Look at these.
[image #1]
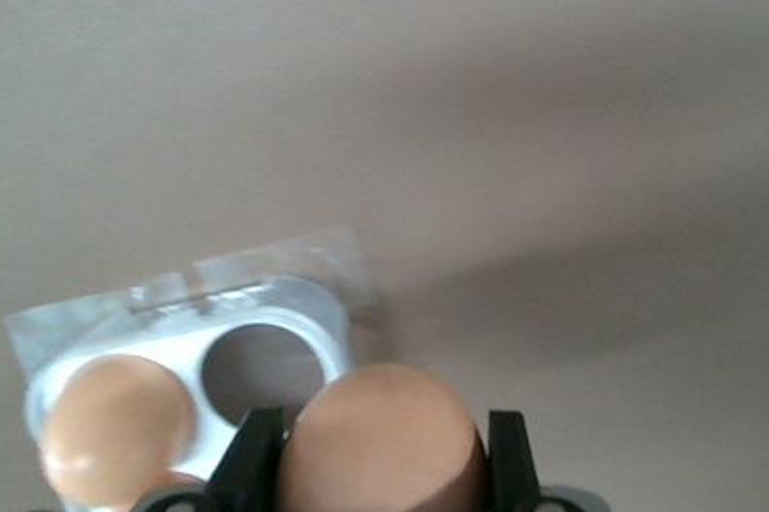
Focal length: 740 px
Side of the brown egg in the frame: left.
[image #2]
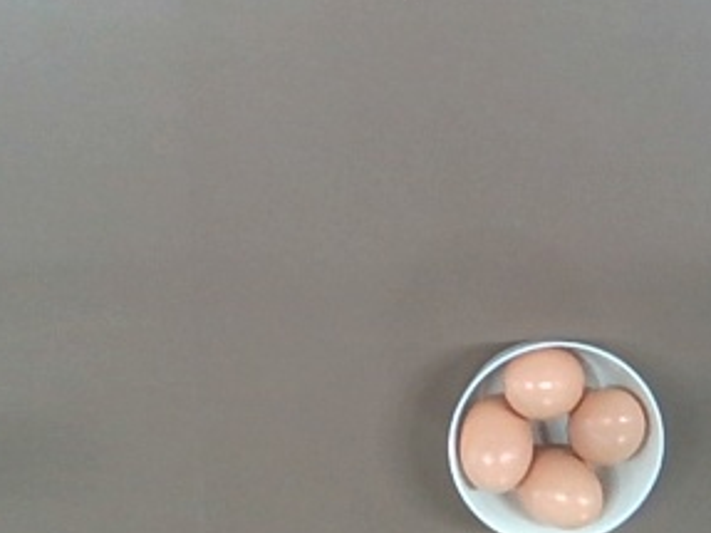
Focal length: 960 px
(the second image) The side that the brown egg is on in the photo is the right.
